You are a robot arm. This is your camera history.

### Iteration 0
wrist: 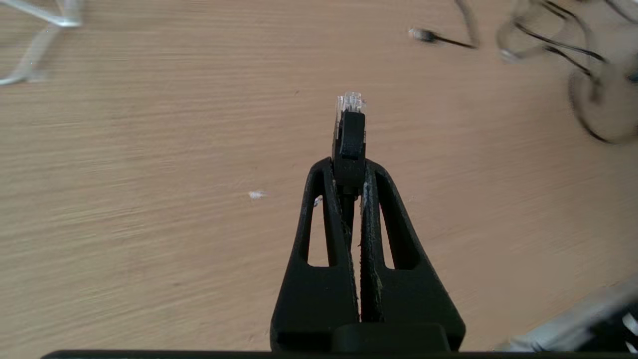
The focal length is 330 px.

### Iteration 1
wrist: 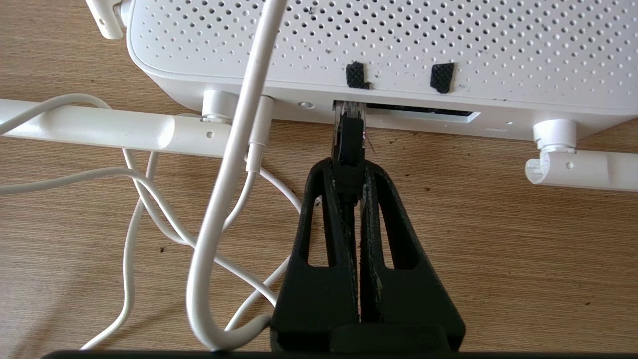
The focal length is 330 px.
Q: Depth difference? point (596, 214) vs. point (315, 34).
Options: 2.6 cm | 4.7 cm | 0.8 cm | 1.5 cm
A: 2.6 cm
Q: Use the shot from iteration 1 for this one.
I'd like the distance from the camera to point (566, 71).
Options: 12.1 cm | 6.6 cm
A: 12.1 cm
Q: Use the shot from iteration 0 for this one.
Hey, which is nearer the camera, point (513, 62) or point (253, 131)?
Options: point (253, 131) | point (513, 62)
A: point (253, 131)
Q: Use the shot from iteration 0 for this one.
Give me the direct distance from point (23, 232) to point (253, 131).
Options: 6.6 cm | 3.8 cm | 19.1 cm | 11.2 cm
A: 19.1 cm
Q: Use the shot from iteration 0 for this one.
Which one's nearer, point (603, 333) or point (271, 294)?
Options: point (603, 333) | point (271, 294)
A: point (271, 294)
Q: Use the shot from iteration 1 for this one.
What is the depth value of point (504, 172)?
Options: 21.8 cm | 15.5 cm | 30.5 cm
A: 15.5 cm
